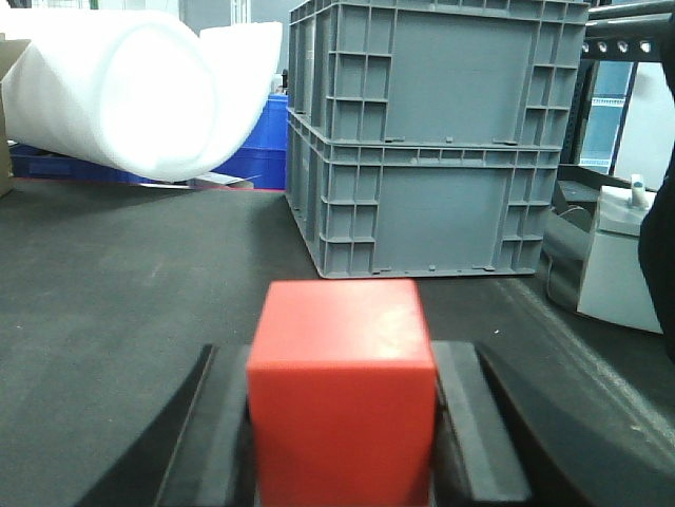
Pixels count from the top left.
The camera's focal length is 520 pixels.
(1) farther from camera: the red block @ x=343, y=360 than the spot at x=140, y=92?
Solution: no
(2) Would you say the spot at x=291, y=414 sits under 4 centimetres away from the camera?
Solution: no
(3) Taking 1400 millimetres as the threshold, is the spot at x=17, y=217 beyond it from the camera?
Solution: no
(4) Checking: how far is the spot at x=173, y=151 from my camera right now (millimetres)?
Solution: Looks like 1221 millimetres.
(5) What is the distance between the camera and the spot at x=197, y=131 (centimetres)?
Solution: Its depth is about 125.2 centimetres.
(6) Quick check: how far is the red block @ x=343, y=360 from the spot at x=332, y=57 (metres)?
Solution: They're about 0.719 metres apart.
